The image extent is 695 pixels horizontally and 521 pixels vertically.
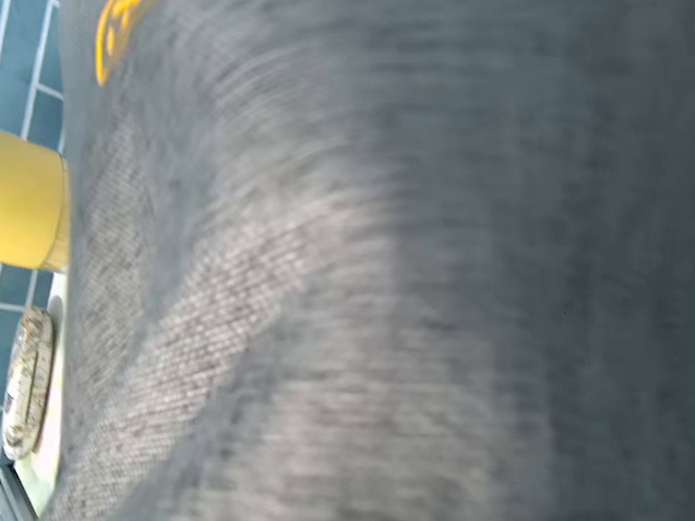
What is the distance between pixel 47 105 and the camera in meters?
0.599

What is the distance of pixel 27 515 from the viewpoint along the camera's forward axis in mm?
515

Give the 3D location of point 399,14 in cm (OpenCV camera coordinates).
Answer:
(0.5, -2.4, 5.7)

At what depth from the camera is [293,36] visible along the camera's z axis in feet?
0.191

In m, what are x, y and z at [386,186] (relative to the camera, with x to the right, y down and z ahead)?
(0.004, -0.007, 0.053)

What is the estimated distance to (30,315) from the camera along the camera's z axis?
537 mm

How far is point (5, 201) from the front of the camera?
418 mm

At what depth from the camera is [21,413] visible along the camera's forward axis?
511mm

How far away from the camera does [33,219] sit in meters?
0.436

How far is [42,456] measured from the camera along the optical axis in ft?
1.676

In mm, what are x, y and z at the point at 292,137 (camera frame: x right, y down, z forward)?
(-6, -12, 56)

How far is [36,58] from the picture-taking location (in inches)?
23.11
